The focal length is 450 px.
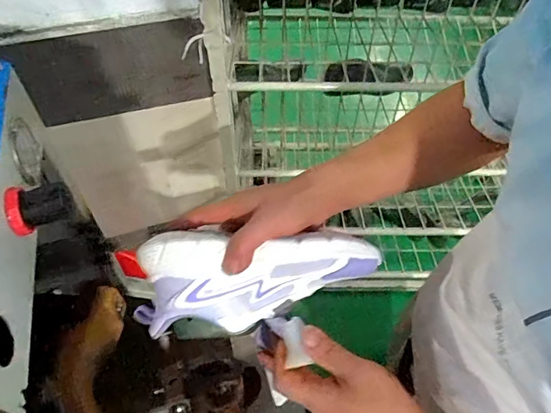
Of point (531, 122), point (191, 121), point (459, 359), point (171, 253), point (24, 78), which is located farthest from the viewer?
point (191, 121)

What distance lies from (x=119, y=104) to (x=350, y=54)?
0.52 metres

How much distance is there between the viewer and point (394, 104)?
1139 mm

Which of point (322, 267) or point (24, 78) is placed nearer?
point (322, 267)

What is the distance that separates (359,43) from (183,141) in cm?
46.4

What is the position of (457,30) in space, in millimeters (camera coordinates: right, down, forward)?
(413, -401, 1012)

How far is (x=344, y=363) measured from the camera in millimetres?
398

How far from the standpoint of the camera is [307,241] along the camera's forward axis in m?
0.43

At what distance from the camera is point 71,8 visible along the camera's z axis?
2.522ft

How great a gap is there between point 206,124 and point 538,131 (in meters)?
0.81

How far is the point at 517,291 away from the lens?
0.35m

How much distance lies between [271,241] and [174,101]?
2.097ft

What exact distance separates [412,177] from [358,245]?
0.320 ft

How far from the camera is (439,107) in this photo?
18.65 inches

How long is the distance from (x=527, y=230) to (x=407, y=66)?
0.82m

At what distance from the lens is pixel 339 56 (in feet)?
3.33

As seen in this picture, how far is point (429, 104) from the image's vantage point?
479 millimetres

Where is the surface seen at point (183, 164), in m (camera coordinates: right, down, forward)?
(-0.233, -0.105, 1.123)

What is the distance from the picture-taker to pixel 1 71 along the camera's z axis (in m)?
0.37

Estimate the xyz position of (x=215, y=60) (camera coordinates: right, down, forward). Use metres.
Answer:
(-0.096, -0.233, 0.711)

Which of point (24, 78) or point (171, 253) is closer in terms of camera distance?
point (171, 253)

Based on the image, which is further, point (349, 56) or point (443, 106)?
point (349, 56)

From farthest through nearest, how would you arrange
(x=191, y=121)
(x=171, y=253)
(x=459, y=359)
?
(x=191, y=121), (x=171, y=253), (x=459, y=359)
